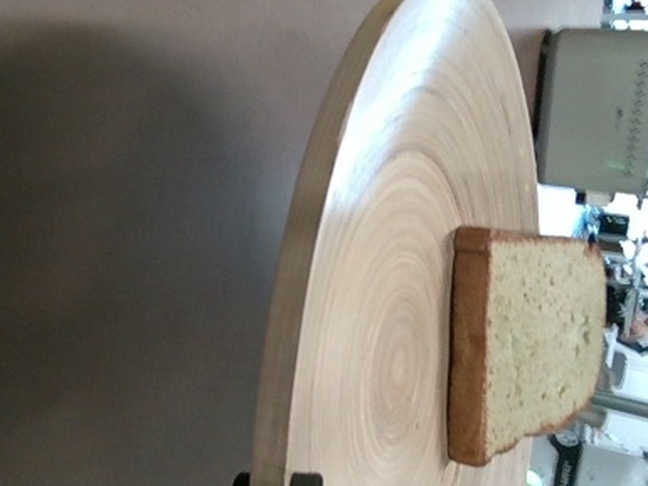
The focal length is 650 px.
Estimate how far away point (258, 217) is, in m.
0.37
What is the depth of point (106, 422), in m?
0.28
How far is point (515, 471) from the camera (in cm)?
36.0
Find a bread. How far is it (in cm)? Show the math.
Position in the image: (527, 291)
Edges: (524, 434), (530, 236)
Apparent size = sqrt((530 - 524)^2 + (434 - 236)^2) = 198 px
Real size: about 10.2 cm
Depth = focal length * real size / apparent size = 650 * 10.2 / 198 = 33.5 cm
